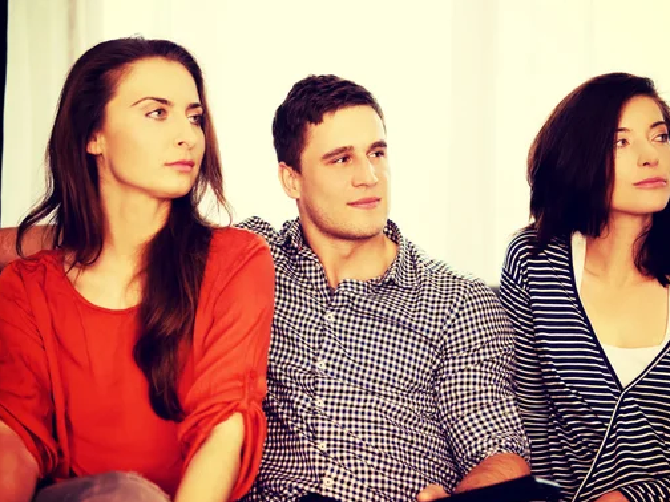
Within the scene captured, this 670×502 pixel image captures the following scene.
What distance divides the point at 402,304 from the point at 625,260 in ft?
1.54

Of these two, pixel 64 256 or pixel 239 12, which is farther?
pixel 239 12

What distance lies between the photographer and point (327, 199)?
6.01 feet

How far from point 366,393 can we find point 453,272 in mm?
301

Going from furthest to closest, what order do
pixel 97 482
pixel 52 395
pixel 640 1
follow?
pixel 640 1
pixel 52 395
pixel 97 482

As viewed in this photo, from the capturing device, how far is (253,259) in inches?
64.4

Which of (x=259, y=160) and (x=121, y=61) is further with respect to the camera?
(x=259, y=160)

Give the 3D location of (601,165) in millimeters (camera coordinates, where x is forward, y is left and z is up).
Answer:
(1748, -523, 168)

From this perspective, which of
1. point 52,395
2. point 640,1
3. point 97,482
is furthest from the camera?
point 640,1

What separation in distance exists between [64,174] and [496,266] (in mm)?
1580

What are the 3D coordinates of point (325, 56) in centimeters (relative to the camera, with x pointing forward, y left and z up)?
(286, 3, 62)

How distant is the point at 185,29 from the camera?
295 cm

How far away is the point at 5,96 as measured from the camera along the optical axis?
118 inches

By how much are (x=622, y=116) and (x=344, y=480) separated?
0.89 m

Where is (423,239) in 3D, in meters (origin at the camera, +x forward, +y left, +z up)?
(2.87, -0.28, 0.04)

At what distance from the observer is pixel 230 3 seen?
2930 mm

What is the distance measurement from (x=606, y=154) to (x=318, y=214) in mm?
587

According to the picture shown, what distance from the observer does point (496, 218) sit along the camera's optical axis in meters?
2.85

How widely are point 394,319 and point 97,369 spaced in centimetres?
55

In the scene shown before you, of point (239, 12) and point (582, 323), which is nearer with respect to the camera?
point (582, 323)

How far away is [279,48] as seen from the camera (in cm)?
289

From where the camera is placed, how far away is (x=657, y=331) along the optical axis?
1.70 m

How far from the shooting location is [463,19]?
113 inches
